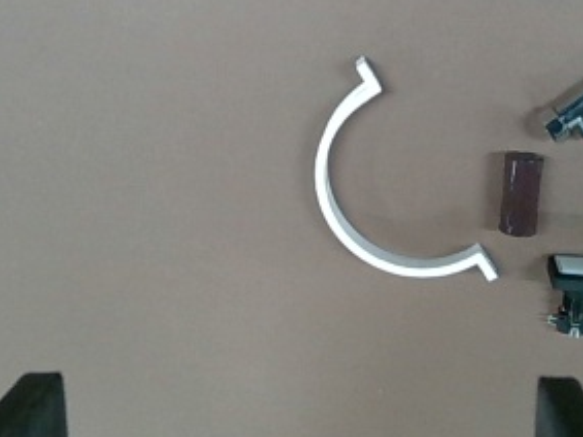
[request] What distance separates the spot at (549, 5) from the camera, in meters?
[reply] About 0.572 m
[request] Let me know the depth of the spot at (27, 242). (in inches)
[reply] About 27.3 in
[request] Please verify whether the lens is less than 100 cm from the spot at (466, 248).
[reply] Yep
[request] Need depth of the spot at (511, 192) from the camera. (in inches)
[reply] About 23.6 in
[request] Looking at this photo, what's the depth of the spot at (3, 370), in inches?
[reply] About 28.9 in
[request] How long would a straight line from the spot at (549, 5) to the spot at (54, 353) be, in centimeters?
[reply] About 50.4 cm
